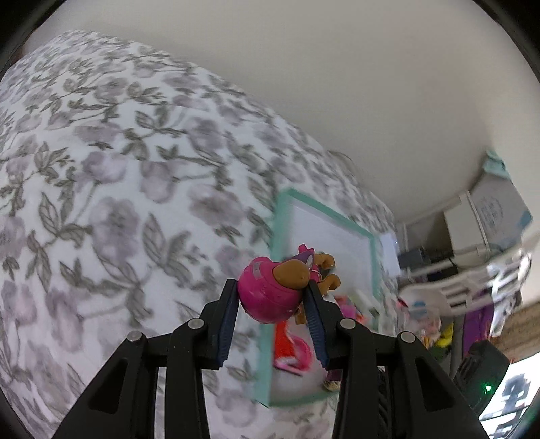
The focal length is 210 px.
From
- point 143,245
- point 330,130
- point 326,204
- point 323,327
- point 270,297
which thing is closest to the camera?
point 323,327

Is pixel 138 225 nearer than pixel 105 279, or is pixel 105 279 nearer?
pixel 105 279

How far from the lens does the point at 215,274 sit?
22.6cm

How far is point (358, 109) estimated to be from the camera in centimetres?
38.3

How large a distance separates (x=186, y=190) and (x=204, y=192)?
2.4 centimetres

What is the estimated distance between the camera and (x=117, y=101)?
0.209m

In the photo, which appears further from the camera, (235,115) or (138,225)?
(235,115)

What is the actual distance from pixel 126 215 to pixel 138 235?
2.7 centimetres

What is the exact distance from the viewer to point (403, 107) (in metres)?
0.338

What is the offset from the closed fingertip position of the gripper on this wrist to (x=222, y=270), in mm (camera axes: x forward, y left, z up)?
(102, 53, -10)

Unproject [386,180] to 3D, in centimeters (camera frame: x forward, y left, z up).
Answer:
(52.3, -34.4, 15.1)

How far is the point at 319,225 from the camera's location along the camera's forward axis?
34.6cm

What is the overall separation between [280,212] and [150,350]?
248mm

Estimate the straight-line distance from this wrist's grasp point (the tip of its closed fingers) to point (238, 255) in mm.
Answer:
125

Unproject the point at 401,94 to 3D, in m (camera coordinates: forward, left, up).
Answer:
(0.316, -0.295, 0.307)

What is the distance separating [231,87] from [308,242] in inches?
13.97

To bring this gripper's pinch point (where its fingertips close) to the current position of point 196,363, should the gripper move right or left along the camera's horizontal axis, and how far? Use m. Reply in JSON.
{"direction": "left", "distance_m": 0.025}

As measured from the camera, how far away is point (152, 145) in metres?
0.227

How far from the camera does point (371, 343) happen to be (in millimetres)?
62

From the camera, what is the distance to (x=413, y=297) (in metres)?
0.454

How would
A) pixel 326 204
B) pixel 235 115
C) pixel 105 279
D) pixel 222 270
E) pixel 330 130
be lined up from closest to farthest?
pixel 105 279, pixel 222 270, pixel 235 115, pixel 326 204, pixel 330 130

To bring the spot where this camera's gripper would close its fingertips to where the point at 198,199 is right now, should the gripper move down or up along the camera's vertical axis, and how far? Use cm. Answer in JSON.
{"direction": "up", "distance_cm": 7.5}

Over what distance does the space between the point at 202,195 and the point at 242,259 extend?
0.309 ft

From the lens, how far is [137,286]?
0.173m

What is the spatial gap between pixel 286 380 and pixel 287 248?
185 mm

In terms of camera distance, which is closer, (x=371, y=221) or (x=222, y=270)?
(x=222, y=270)

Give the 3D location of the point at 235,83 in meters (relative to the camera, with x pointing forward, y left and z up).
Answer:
(0.380, 0.077, 0.338)
